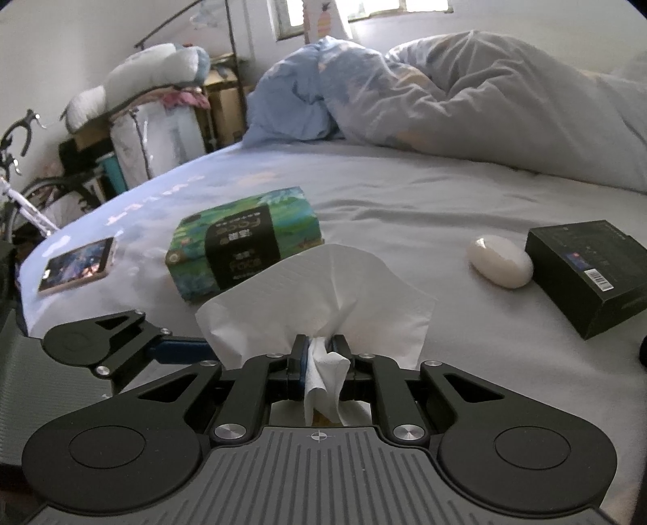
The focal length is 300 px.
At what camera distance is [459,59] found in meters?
0.489

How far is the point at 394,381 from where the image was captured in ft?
0.261

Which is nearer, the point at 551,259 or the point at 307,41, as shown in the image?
the point at 551,259

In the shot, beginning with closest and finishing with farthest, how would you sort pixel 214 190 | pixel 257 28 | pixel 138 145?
pixel 214 190
pixel 138 145
pixel 257 28

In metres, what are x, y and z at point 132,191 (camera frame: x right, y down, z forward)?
(-0.529, -0.224, 0.695)

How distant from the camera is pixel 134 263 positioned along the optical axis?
32.4 centimetres

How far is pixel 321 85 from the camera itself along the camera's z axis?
2.196ft

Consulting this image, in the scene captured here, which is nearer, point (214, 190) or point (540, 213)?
point (540, 213)

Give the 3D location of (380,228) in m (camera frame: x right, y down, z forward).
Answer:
(0.057, -0.044, 0.302)

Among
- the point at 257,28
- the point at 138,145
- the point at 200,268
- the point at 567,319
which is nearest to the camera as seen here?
the point at 567,319

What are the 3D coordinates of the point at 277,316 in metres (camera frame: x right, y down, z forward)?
(-0.022, 0.021, 0.144)

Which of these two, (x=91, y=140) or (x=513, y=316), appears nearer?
(x=513, y=316)

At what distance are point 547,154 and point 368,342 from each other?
482 mm

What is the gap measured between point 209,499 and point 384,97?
0.669 metres

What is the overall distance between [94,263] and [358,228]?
35.4 centimetres

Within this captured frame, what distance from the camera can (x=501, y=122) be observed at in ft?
1.301

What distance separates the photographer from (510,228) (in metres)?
0.266

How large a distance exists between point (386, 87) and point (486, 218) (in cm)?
43.5

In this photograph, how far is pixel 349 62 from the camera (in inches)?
24.06

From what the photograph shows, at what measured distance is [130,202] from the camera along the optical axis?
0.598 metres

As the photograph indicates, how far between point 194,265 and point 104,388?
0.138 metres

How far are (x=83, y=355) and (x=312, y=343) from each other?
4.49 inches

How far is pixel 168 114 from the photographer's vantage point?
0.998 metres
